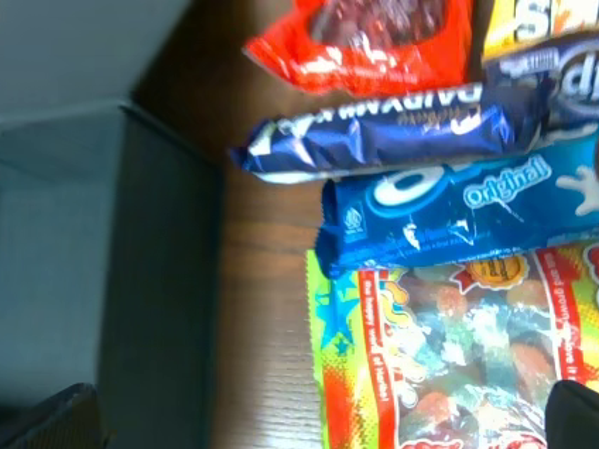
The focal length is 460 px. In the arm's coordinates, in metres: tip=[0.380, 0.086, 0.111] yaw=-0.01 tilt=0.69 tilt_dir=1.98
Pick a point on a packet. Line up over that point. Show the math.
Packet: at (379, 48)
Where the gripper would land: (397, 380)
Offset right in the image ≈ -0.004 m
Offset up in the image ≈ 0.152 m
Image right, in the arm's axes = (cos(yaw), sin(yaw)) = (cos(-0.01), sin(-0.01)) = (1.000, -0.010)
Image up, in the arm's axes = (-sin(yaw), cos(yaw)) = (0.010, 1.000)
Move = offset right × image right + offset up × image up = -0.004 × (1.000, -0.010) + 0.152 × (0.010, 1.000) = (-0.002, 0.152) m
Target = tip + move = (0.380, 0.086) + (-0.002, 0.152) = (0.378, 0.238) m
Length of the move = √((-0.002)² + 0.152²) = 0.152 m
Lined up before the move (within 0.02 m)? 0.152 ≥ 0.02, so no
